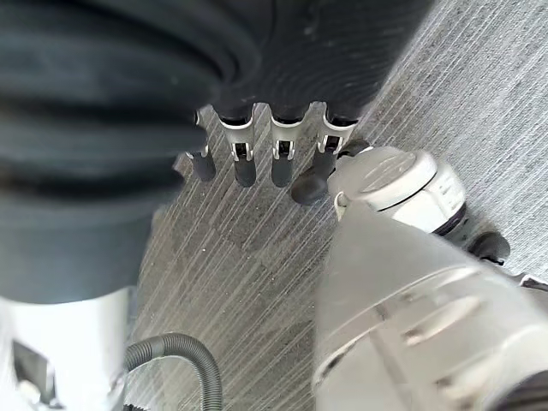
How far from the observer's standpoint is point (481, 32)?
18.20 inches

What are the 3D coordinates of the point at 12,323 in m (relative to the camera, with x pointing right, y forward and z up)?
(-0.061, 0.065, -0.025)

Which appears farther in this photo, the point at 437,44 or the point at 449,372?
the point at 437,44

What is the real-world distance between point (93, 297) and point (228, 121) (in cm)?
14.0

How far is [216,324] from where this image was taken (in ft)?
2.789

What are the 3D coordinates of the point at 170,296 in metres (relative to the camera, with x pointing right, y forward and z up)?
(-0.285, 0.854, -0.246)

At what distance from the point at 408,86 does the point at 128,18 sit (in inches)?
23.47

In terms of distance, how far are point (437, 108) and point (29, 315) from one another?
2.106ft

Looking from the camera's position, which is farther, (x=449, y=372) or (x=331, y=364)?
(x=331, y=364)

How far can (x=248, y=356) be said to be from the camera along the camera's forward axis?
0.864 metres

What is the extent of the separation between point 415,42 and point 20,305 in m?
0.641

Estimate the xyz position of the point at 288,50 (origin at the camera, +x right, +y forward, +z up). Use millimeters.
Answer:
(7, 71, 44)

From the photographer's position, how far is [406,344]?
5.52 inches

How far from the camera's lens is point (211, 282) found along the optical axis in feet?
2.612

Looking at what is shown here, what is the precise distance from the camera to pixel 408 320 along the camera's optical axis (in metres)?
0.146

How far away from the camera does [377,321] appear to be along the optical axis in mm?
154

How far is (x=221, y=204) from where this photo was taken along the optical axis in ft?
2.283

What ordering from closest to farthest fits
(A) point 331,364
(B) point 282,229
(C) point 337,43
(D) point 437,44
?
(C) point 337,43
(A) point 331,364
(D) point 437,44
(B) point 282,229

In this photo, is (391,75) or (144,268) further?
(144,268)

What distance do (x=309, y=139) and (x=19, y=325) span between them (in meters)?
0.580

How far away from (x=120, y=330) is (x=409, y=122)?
1.980ft

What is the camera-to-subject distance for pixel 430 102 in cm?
51.5

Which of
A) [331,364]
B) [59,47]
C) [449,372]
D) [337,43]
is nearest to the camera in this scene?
[59,47]
